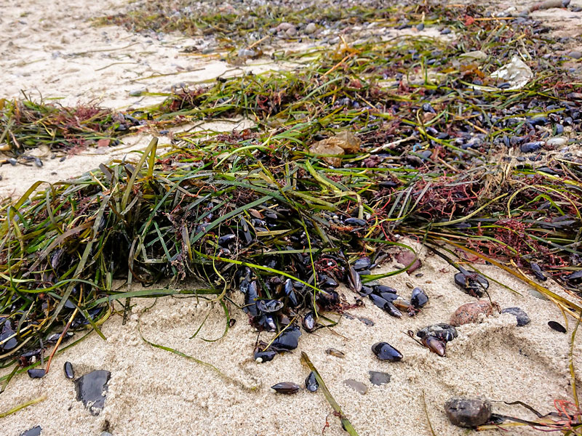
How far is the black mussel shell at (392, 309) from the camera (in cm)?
51.4
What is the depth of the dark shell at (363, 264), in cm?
56.5
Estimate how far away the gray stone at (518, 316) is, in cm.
49.4
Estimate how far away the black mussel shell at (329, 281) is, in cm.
52.4
